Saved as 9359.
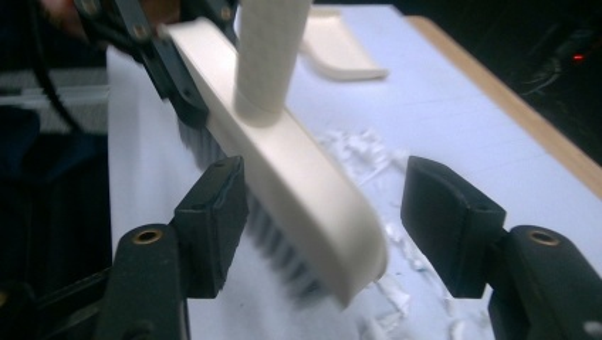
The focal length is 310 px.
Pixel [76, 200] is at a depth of 11 inches.
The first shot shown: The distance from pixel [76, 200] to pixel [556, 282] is 14 inches.
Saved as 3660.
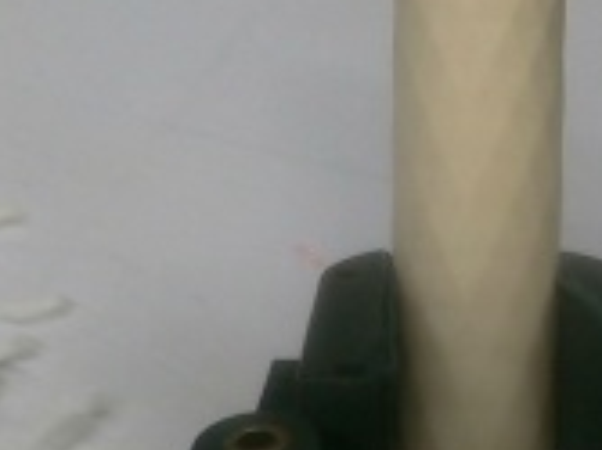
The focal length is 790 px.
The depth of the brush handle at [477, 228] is 3 inches.
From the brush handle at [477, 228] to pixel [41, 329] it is 6 inches.
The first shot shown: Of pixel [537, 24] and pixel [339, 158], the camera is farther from pixel [537, 24].
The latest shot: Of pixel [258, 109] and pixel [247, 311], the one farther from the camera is pixel [258, 109].
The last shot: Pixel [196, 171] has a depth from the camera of 9 inches.
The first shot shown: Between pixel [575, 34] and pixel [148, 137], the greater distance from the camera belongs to pixel [575, 34].
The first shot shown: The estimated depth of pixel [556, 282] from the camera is 2 inches.
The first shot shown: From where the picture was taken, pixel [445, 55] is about 21 inches away.
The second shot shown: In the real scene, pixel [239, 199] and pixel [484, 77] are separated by 6 inches, point to point.
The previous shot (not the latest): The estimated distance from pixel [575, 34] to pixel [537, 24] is 7 inches.
